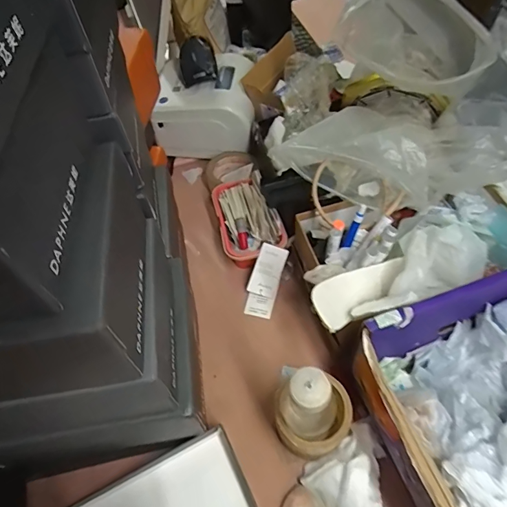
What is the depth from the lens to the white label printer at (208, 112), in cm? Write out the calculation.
Opposite edges: (216, 54), (216, 155)
Real span across the view ≈ 20.5 cm
Span in pixels = 155 - 54 = 101 px
Focal length ≈ 410 px
Distance from the camera = focal length × real span / span in pixels = 410 × 20.5 / 101 = 83.2 cm
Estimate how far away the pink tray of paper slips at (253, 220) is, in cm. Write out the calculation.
Opposite edges: (218, 184), (257, 258)
Real span across the view ≈ 14.2 cm
Span in pixels = √((257 - 218)² + (258 - 184)²) = 84 px
Distance from the camera = focal length × real span / span in pixels = 410 × 14.2 / 84 = 69.3 cm
